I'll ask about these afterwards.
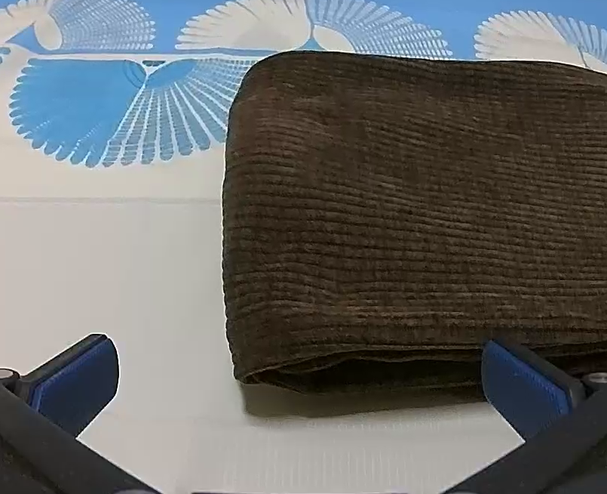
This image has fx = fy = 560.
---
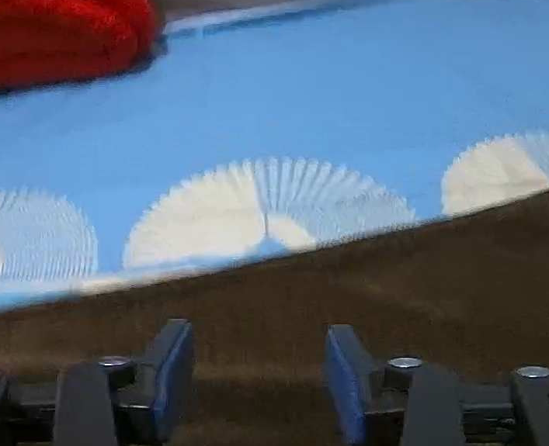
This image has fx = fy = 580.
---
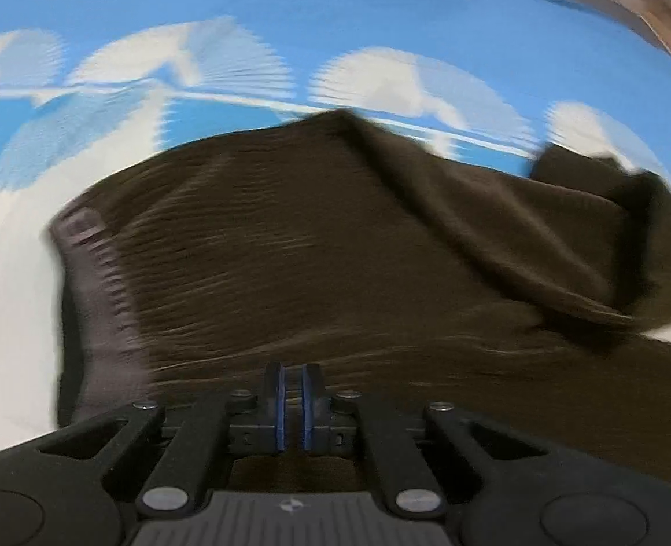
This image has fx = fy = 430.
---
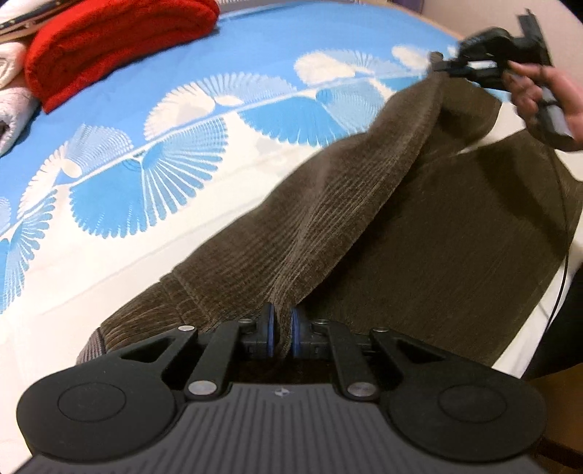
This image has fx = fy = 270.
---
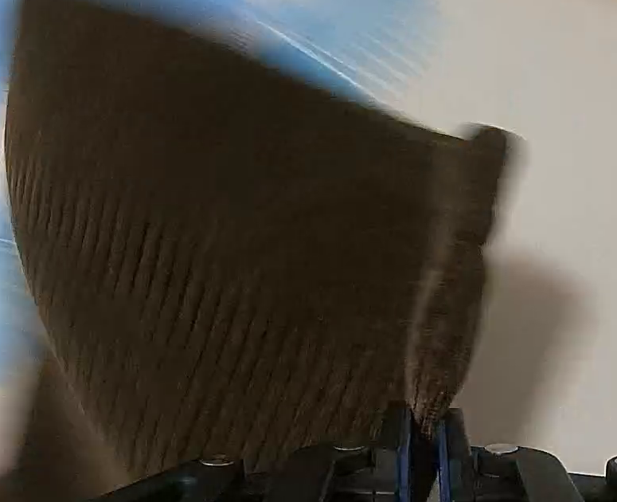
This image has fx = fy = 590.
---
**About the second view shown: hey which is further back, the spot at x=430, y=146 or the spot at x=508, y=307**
spot at x=430, y=146

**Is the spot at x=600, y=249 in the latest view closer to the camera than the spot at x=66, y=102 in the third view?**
Yes.

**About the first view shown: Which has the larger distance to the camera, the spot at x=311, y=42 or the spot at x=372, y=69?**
spot at x=311, y=42

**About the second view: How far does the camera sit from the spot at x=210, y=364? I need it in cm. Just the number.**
40.6

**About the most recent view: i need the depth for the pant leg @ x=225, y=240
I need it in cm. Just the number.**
16.6

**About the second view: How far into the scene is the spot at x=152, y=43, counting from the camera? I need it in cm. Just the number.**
88.3

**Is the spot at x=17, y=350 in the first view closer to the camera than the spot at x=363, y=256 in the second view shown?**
Yes.

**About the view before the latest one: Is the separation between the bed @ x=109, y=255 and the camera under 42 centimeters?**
Yes.

